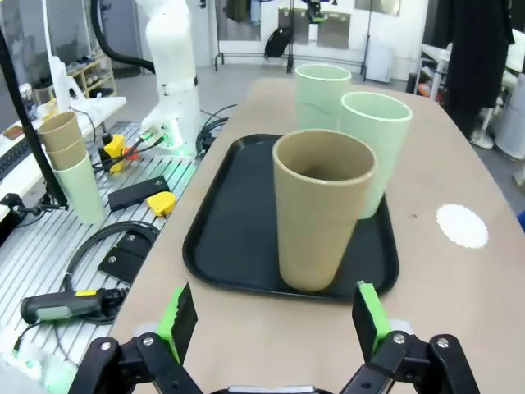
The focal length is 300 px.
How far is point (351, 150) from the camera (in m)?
0.262
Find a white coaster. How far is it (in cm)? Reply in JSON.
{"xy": [463, 227], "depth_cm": 38.9}
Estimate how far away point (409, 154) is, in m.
0.540
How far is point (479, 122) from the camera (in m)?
2.357
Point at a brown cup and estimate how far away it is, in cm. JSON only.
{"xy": [323, 167], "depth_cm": 28.7}
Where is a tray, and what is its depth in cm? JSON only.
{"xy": [230, 242], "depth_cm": 37.3}
